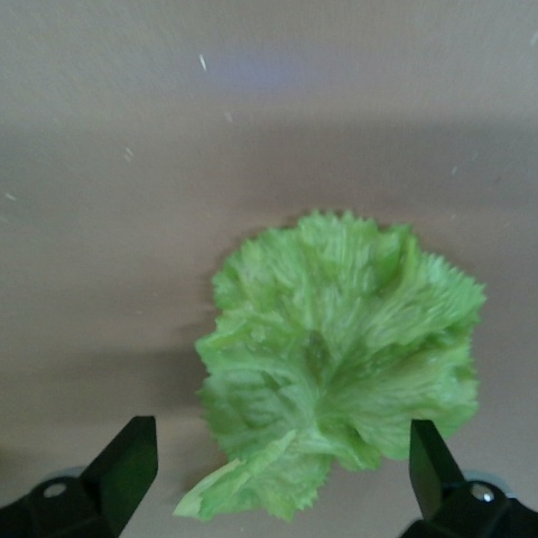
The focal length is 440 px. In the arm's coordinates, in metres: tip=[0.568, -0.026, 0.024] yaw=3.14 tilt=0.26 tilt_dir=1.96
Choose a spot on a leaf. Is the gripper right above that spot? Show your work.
Leaf: pixel (341, 363)
Where the gripper would land: (285, 408)
Offset right in the picture ~ 0.024 m
Offset up in the picture ~ 0.014 m
Picture right, in the arm's axes = (cos(yaw), sin(yaw)) = (cos(3.14), sin(3.14)) = (-1.000, 0.002)
Picture up, in the arm's axes = (-sin(yaw), cos(yaw)) = (-0.002, -1.000)
Move = offset right * picture right + offset up * picture up = 0.024 * (-1.000, 0.002) + 0.014 * (-0.002, -1.000) = (-0.024, -0.014) m
Goal = tip + move = (0.568, -0.026) + (-0.024, -0.014) = (0.544, -0.040) m
Length of the move = sqrt((-0.024)**2 + (-0.014)**2) = 0.028 m
Lined up (within 0.02 m)? 0.028 >= 0.02, so no
